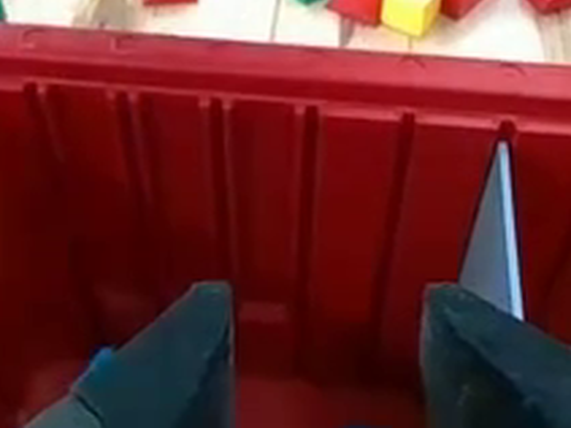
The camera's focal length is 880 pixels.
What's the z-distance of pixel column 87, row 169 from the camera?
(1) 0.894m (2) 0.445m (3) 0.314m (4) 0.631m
(3)
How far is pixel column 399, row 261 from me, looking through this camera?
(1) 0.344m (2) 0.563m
(1)
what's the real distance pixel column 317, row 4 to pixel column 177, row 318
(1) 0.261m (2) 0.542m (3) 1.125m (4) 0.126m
(2)
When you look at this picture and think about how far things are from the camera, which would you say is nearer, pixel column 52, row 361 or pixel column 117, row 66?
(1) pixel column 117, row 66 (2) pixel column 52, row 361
(1)
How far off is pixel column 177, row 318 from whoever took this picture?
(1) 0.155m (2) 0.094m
(2)
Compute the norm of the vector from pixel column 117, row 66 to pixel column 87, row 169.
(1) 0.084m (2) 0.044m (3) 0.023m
(2)
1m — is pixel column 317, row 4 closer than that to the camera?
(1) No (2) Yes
(2)
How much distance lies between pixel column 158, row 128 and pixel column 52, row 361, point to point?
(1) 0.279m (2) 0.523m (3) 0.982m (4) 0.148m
(4)
